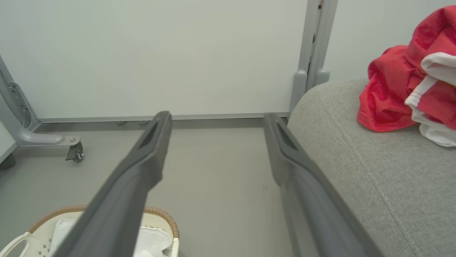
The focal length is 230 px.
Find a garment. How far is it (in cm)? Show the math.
Pixel: (438, 87)
Edges: (433, 12), (433, 140)
Size in pixels = 140 − 12 = 128 px
Physical size ≈ 15.3 cm
Depth = focal length × physical size / size in pixels = 230 × 15.3 / 128 = 27.5 cm
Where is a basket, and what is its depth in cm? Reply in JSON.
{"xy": [43, 231], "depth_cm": 43.8}
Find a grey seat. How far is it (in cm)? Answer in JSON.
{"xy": [426, 191], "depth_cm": 23.0}
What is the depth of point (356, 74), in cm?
71.6
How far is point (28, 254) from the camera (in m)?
0.410
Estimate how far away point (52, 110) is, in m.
0.845
